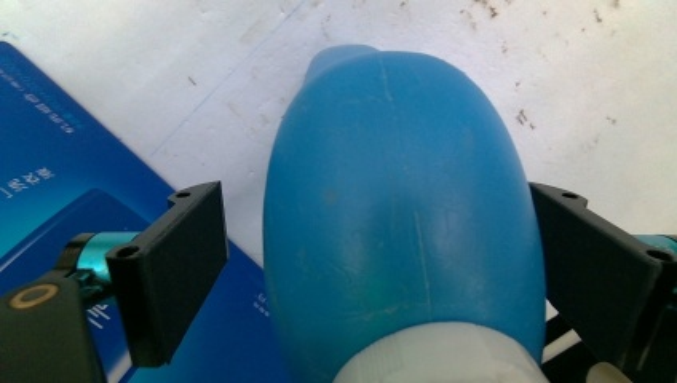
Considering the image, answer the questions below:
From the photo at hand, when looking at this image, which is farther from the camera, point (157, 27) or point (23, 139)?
point (157, 27)

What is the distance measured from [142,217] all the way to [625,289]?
0.197 m

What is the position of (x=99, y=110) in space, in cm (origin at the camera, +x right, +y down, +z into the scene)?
(-14.0, -4.8, 20.2)

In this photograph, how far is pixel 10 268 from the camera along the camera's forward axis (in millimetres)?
116

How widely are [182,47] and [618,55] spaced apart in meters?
0.251

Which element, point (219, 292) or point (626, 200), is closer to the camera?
point (219, 292)

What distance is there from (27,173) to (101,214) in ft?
0.103

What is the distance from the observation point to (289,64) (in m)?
0.197

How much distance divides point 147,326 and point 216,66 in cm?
16.4

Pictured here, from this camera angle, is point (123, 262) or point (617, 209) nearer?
point (123, 262)

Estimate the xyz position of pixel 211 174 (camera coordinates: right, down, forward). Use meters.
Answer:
(-0.081, -0.011, 0.221)

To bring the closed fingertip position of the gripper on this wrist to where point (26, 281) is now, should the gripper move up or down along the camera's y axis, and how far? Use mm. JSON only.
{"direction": "down", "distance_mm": 23}

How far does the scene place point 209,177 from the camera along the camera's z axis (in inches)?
8.71

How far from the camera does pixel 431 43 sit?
0.196m

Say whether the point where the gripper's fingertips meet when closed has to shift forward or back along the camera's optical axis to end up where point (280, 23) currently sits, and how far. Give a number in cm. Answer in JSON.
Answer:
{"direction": "forward", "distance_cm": 7.5}

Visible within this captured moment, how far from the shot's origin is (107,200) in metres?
0.169

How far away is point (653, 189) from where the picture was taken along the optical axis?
23.8cm

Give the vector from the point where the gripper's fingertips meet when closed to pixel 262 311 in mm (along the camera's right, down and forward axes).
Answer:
(-57, 67, 102)

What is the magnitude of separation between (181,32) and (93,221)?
10.9 cm

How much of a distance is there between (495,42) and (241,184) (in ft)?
0.573

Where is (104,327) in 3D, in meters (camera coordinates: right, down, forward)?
(-0.076, 0.044, 0.111)

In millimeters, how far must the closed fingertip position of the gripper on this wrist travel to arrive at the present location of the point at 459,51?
136

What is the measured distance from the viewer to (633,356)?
69 millimetres

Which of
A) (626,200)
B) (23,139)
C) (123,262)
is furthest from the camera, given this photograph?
(626,200)

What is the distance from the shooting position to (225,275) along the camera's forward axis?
8.26 inches

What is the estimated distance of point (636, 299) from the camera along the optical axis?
0.067 m

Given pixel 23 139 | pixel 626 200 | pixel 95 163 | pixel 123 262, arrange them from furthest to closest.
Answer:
pixel 626 200, pixel 95 163, pixel 23 139, pixel 123 262
